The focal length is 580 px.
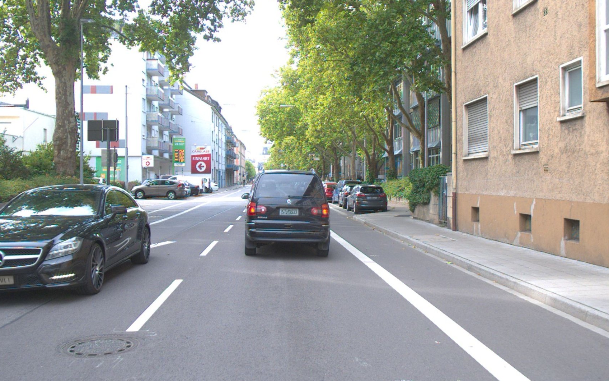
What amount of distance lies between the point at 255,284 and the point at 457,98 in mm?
10707

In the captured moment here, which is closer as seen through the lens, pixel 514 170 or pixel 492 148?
pixel 514 170

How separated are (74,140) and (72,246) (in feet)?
79.7

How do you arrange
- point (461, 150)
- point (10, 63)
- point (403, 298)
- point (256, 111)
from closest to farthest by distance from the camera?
point (403, 298)
point (461, 150)
point (10, 63)
point (256, 111)

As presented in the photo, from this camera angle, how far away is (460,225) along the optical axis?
16.9 metres

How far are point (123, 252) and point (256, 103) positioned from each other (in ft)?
235

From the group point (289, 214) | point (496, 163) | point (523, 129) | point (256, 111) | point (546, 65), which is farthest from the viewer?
point (256, 111)

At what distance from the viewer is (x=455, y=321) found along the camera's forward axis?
634 centimetres

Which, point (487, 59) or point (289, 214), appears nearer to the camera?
point (289, 214)

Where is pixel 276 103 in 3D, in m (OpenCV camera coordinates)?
(-3.13, -9.33, 65.28)

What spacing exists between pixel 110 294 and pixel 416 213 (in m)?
15.9

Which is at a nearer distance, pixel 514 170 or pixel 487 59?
pixel 514 170

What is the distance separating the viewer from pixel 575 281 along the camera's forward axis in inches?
325

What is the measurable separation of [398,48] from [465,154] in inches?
238

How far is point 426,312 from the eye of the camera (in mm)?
6731

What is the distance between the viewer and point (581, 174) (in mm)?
10407

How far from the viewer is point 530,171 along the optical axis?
1243 centimetres

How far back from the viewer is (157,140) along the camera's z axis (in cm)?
6612

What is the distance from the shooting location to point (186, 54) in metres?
38.4

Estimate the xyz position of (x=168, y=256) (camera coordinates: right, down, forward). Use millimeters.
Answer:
(-2711, 1251, 11514)

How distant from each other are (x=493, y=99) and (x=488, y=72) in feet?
2.50

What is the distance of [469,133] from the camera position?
53.6 feet

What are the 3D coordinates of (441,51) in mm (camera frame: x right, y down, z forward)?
(5716, -5531, 24177)
